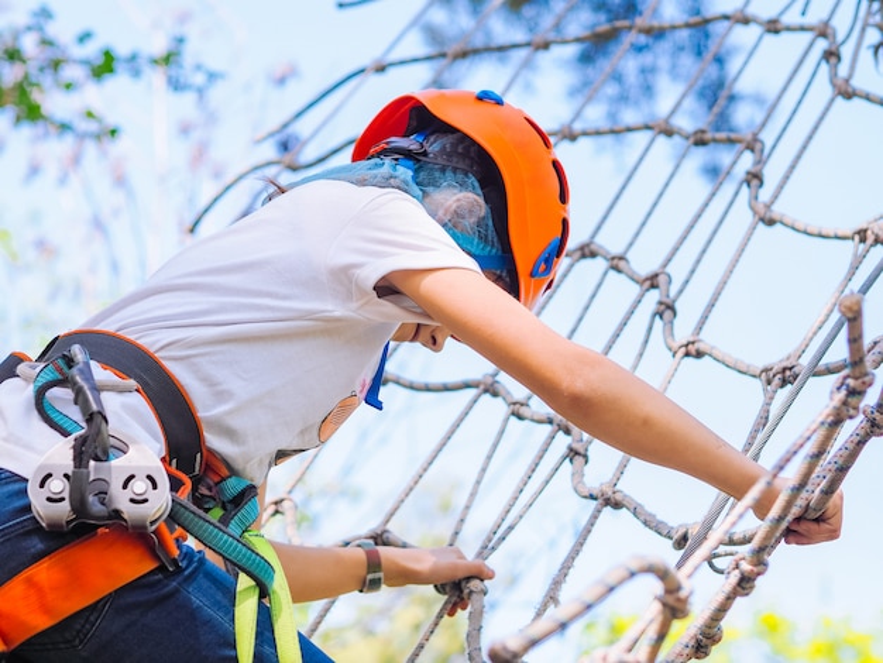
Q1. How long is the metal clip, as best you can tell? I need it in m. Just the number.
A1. 0.11

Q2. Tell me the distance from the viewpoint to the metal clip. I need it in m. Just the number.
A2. 1.55

